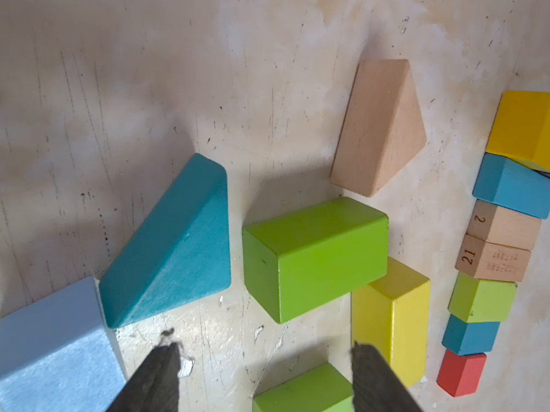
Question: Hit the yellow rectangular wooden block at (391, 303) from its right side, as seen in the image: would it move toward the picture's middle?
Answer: yes

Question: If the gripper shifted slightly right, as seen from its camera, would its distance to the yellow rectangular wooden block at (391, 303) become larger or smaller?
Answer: smaller

